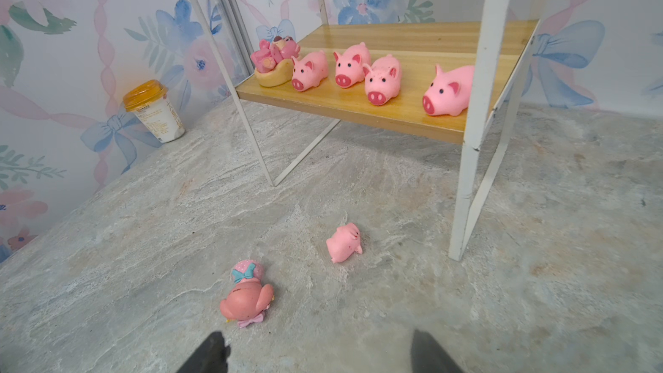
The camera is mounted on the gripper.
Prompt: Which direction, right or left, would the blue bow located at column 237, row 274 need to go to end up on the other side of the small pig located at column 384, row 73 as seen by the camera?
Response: right

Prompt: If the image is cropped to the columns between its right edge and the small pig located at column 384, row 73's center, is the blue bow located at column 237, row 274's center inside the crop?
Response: no

